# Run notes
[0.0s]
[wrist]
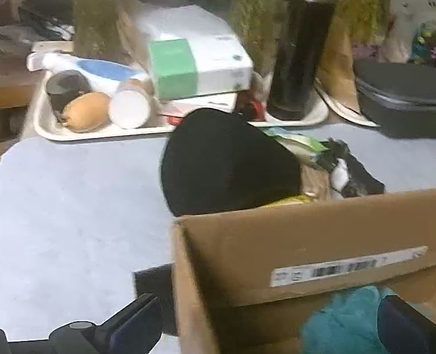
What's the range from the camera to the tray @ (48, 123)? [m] 0.542 m
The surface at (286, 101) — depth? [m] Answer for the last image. 0.593 m
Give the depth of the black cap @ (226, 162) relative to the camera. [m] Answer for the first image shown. 0.389 m
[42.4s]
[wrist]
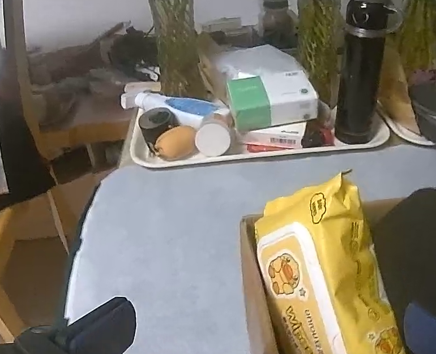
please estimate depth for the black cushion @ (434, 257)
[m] 0.218 m
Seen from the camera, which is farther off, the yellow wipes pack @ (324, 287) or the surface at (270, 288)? the surface at (270, 288)
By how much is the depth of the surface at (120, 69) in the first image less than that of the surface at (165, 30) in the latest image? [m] 0.109 m
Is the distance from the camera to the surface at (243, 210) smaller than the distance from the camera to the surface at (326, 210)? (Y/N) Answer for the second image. N
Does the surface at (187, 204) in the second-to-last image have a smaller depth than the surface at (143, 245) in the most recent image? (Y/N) Y
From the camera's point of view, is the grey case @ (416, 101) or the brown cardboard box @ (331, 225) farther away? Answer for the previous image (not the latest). the grey case
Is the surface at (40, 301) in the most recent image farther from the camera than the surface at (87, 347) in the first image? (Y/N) Y
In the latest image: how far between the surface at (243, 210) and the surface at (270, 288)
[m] 0.300 m
